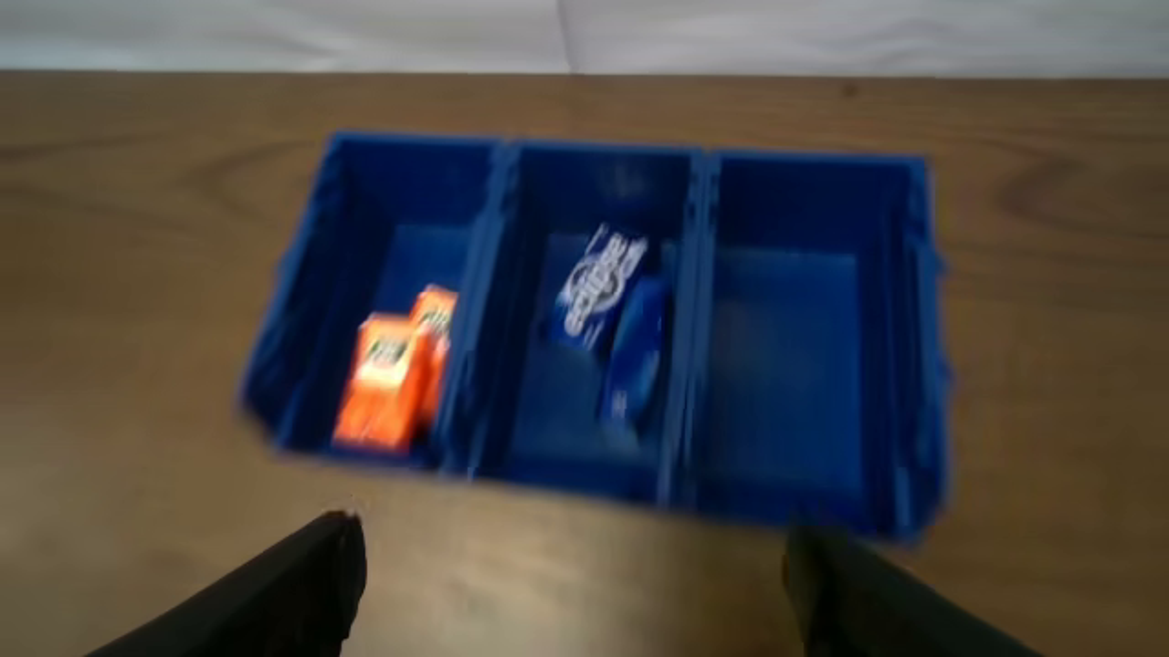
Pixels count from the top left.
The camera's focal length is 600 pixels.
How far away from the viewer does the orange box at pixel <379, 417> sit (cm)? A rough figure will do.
The orange box at pixel <379, 417> sits about 29 cm away.
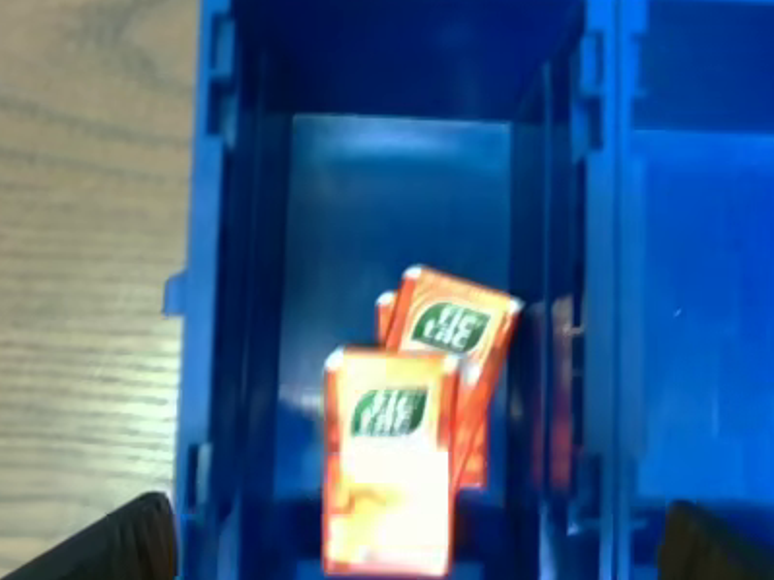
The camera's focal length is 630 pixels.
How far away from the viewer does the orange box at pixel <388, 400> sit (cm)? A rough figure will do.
The orange box at pixel <388, 400> sits about 18 cm away.
